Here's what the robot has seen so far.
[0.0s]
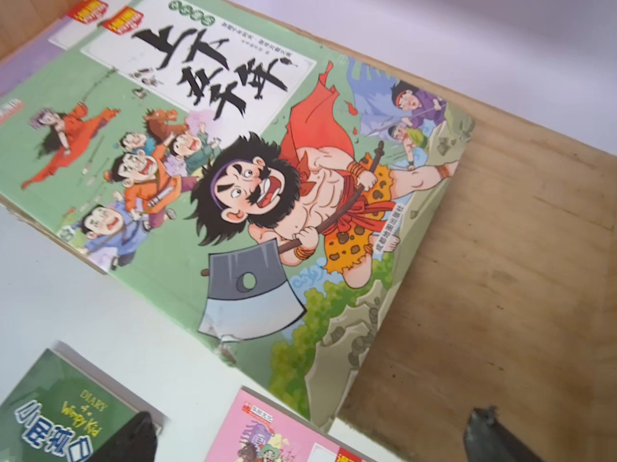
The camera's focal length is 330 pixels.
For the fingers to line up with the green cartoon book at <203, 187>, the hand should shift two inches left.
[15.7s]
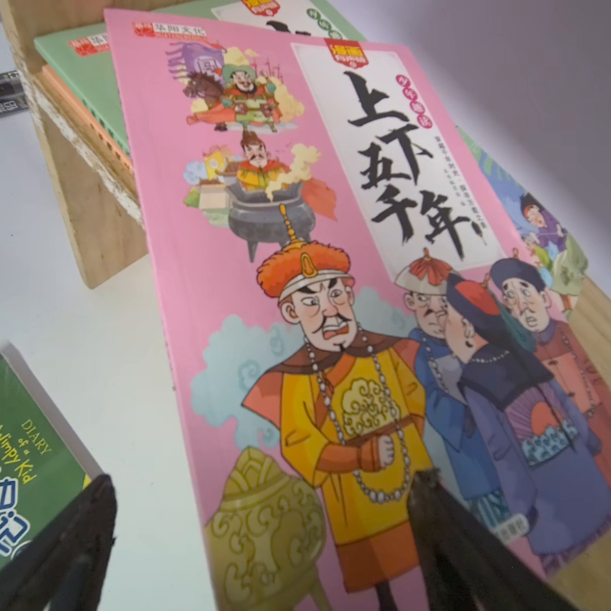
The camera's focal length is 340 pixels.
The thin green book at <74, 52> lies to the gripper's left.
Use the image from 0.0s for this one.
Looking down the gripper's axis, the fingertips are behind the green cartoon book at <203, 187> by four inches.
